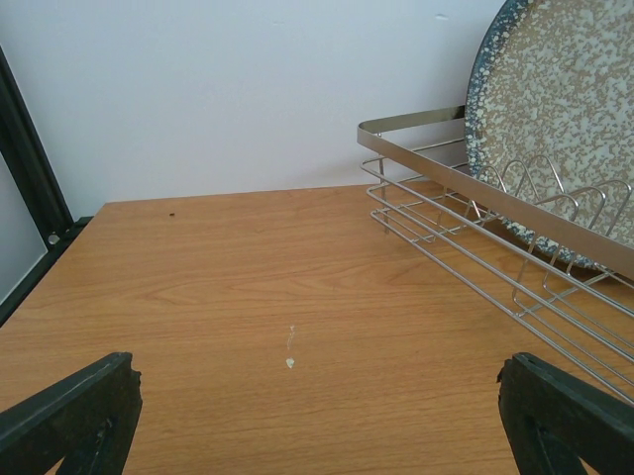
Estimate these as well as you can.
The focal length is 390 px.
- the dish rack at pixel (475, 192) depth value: 9.2 inches
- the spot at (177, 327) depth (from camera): 11.5 inches
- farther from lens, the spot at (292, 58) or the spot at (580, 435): The spot at (292, 58)
